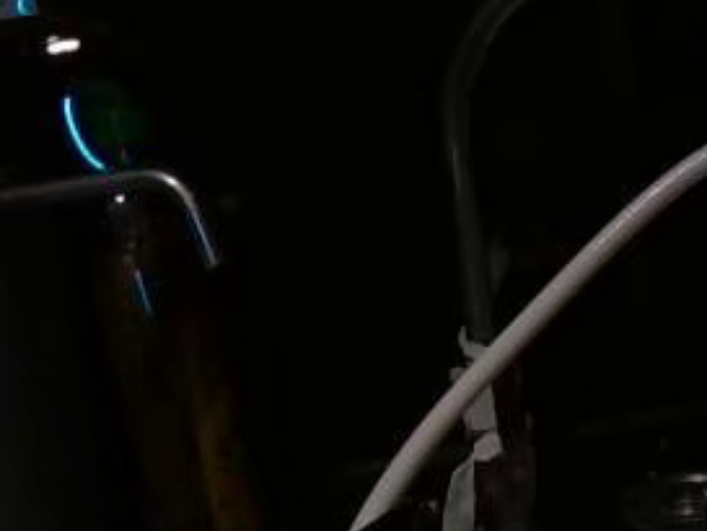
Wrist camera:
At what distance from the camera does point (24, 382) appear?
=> 17.8 inches
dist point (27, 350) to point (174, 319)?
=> 2.8 inches
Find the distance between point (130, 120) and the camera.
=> 20.5 inches
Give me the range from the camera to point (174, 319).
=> 19.8 inches
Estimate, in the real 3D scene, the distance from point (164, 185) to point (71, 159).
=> 7.6 inches
